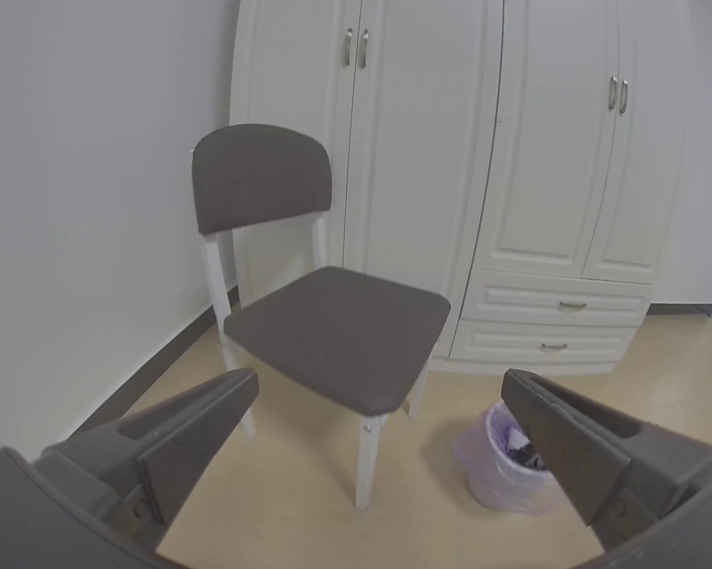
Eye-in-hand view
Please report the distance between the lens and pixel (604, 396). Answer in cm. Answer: It's about 80.5 cm away.
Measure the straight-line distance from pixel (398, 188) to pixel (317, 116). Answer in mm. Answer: roughly 313 mm
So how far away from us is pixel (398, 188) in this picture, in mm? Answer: 730 mm, roughly.
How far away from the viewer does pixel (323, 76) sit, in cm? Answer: About 61.8 cm.
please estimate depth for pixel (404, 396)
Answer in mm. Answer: I'd say 398 mm.
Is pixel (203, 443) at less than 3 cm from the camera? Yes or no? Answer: No
